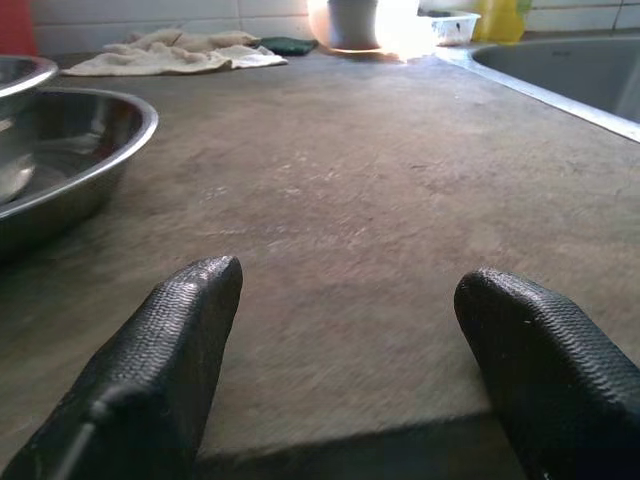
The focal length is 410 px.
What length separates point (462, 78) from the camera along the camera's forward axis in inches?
15.72

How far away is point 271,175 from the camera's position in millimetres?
222

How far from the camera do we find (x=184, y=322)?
0.219 feet

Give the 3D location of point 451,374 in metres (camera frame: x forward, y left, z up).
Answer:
(0.105, -0.034, -0.035)

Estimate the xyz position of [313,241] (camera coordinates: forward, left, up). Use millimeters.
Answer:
(164, 3, -1)

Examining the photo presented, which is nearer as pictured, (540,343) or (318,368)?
(540,343)

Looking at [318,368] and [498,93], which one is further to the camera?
[498,93]

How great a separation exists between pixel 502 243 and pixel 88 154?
21.2cm

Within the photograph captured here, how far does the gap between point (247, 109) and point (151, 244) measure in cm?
20.4

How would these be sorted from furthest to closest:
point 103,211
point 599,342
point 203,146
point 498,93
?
point 498,93 → point 203,146 → point 103,211 → point 599,342

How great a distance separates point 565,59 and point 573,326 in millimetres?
698

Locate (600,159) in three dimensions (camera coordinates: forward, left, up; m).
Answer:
(0.219, -0.152, 0.044)

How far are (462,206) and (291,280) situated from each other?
0.291ft

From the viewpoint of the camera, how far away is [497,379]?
8.1 centimetres

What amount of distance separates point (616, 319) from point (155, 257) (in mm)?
158

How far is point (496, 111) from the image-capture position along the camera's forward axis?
0.989ft

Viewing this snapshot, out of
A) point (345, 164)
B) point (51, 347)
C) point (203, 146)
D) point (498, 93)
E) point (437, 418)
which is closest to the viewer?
point (437, 418)

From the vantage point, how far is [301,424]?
95 mm

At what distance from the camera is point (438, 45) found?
0.557 meters

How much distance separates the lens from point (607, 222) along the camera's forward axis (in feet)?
0.543

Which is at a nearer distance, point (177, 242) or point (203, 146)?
point (177, 242)

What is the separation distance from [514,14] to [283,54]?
0.338m

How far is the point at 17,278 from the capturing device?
14.8 cm
